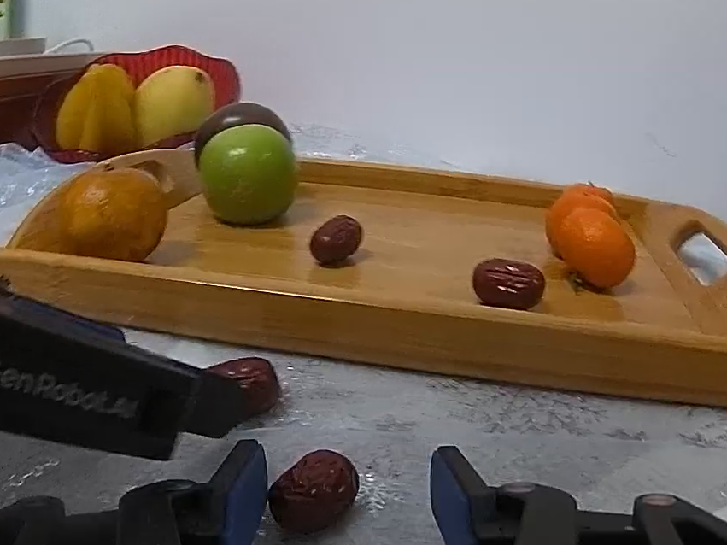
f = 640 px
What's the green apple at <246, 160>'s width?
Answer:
It's about 0.057m across.
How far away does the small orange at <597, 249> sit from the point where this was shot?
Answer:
The camera is 0.284m from the small orange at <597, 249>.
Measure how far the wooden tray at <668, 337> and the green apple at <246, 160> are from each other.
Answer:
Around 0.239m, point to point.
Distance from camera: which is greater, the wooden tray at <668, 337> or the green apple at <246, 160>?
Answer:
the green apple
